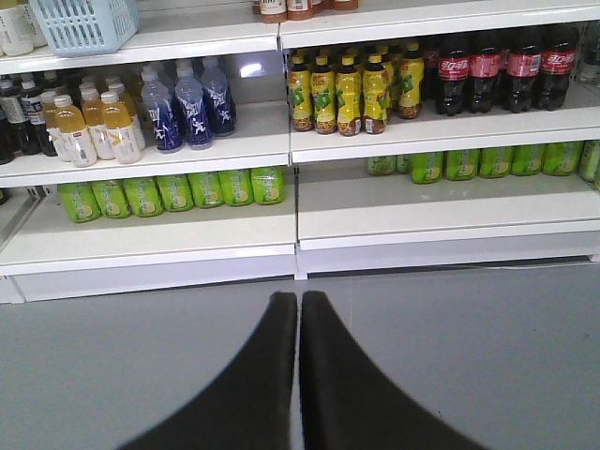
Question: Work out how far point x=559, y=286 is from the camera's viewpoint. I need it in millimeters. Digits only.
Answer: 1335

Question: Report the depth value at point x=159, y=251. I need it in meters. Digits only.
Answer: 1.033

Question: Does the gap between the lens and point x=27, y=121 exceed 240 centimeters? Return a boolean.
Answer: False

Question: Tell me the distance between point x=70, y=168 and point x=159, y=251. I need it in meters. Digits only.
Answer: 0.376

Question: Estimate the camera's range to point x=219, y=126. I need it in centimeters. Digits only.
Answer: 123.7

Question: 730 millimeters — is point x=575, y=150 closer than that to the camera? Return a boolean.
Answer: False

